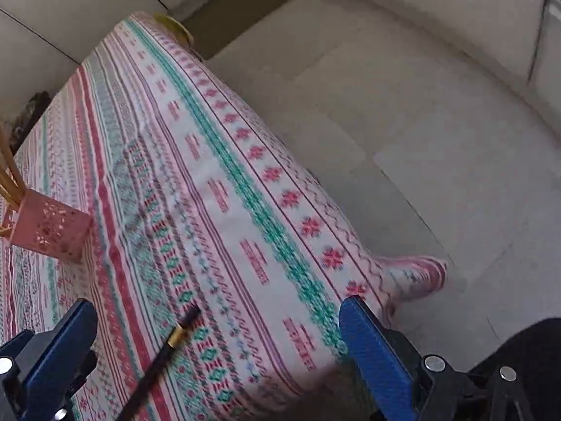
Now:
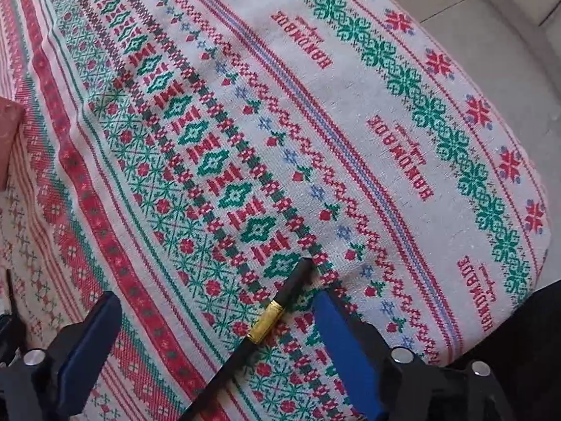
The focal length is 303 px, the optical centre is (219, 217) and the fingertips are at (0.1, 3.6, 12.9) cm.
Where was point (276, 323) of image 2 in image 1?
[186, 343]
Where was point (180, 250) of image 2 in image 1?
[154, 304]
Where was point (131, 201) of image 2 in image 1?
[138, 278]
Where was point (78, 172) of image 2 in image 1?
[117, 261]
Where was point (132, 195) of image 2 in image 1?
[139, 275]
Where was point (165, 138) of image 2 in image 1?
[155, 248]
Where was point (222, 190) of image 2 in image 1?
[174, 276]
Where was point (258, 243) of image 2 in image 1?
[185, 303]
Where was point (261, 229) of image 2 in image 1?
[187, 296]
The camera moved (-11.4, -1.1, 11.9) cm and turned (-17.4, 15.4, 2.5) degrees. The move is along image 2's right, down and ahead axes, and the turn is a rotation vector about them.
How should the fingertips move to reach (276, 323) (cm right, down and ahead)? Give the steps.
In image 1: (186, 343)
Lens distortion: small
With the camera's turn undone = (186, 343) rotated by (17.4, -15.4, -2.5) degrees = (108, 252)
Parallax in x = 108 - 276 = -168 px
Pixels from centre = 108 - 219 = -111 px
Depth = (focal length * move right - pixels from centre * move ahead) / parallax = (303 * (-11.4) - (-111) * 11.9) / (-168) = (-3454.2 - (-1320.9)) / (-168) = -2133.3 / (-168) = 12.7 cm
Right of the camera ~ 2.5 cm
Down from the camera ~ 4.7 cm
From the fingertips = (right, down, depth) - fingertips = (2.5, 4.7, 12.7) - (0.1, 3.6, 12.9) = (2.4, 1.1, -0.2) cm
Between the fingers? maybe
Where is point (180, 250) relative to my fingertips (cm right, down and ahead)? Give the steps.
In image 1: (154, 304)
Lens distortion: small
With the camera's turn undone = (154, 304) rotated by (17.4, -15.4, -2.5) degrees = (68, 218)
Parallax in x = 68 - 180 = -112 px
Pixels from centre = 68 - 219 = -151 px
Depth = (focal length * move right - pixels from centre * move ahead) / parallax = (303 * (-11.4) - (-151) * 11.9) / (-112) = (-3454.2 - (-1796.9)) / (-112) = -1657.3 / (-112) = 14.8 cm
Right of the camera = (x - centre x) * depth / focal length = (180 - 219) * 14.8 / 303 = -1.9 cm
Down from the camera = (y - centre y) * depth / focal length = (250 - 217) * 14.8 / 303 = 1.6 cm
From the fingertips = (right, down, depth) - fingertips = (-1.9, 1.6, 14.8) - (0.1, 3.6, 12.9) = (-2.0, -2.0, 1.9) cm
Between the fingers? no
